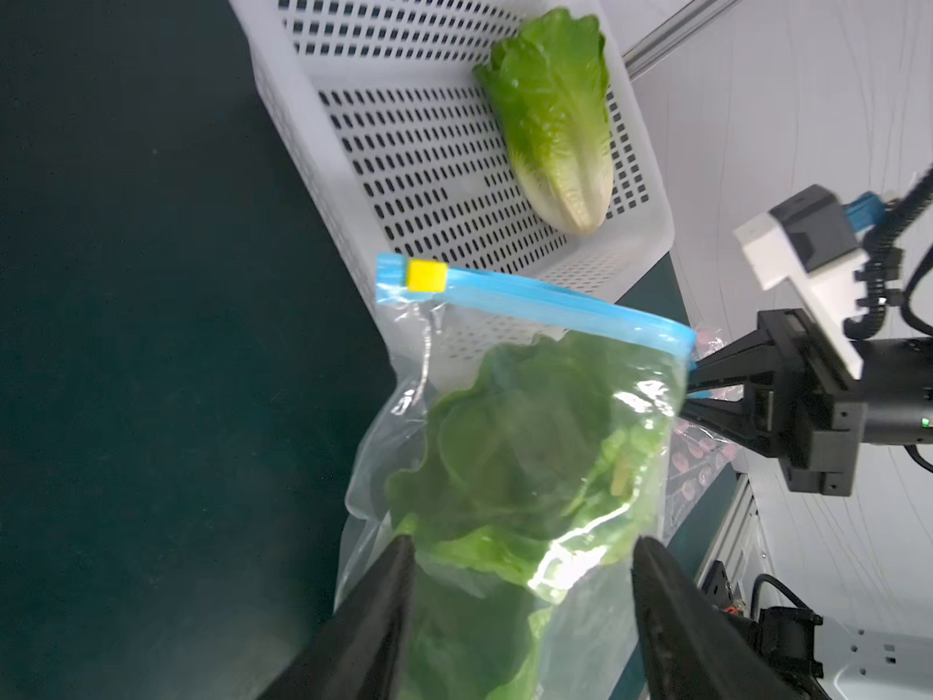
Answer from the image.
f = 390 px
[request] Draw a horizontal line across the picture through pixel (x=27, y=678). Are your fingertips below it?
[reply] No
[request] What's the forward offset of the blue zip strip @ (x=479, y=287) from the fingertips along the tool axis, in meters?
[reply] About 0.063 m
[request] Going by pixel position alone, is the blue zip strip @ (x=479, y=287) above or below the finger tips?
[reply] Above
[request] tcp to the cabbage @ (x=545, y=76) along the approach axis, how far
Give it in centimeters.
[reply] About 31.3 cm
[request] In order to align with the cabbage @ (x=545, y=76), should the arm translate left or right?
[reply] Right
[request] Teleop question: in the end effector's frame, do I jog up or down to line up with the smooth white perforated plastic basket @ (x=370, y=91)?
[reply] Up
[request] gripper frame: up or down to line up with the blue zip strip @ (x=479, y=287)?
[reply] Up
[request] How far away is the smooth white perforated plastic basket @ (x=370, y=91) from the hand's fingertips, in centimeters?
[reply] About 32.9 cm
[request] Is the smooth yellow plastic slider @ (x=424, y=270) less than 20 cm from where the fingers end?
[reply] Yes
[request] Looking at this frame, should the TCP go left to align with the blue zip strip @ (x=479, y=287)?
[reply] Yes
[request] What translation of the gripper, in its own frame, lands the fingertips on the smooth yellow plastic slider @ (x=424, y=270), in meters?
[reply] 0.033 m to the left, then 0.049 m up, then 0.060 m forward
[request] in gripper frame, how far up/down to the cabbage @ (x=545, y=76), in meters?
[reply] 0.121 m up
